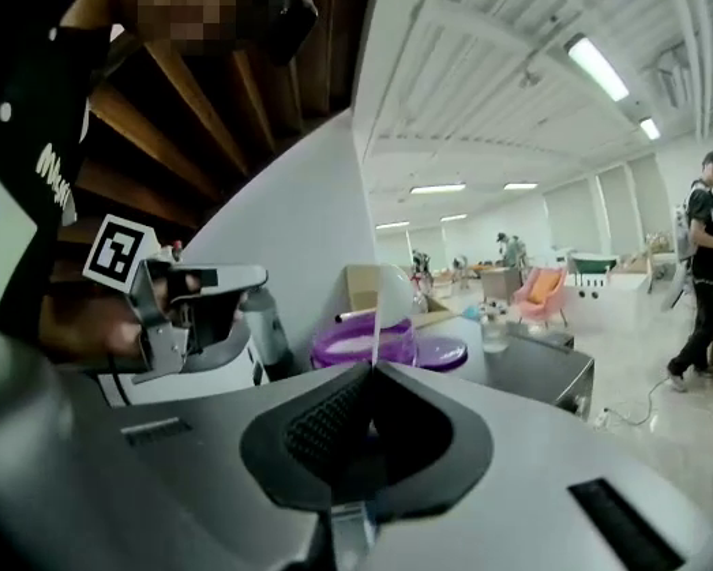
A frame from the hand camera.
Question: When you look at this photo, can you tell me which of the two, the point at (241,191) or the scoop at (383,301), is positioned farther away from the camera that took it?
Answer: the point at (241,191)

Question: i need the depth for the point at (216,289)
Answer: 0.2 m

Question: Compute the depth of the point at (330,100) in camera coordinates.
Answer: 1.3 m

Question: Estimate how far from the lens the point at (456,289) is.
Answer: 5.5 m

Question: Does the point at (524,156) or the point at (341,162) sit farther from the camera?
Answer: the point at (524,156)

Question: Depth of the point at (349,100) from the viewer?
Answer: 1.4 m

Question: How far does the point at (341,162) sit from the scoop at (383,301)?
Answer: 1.8 m

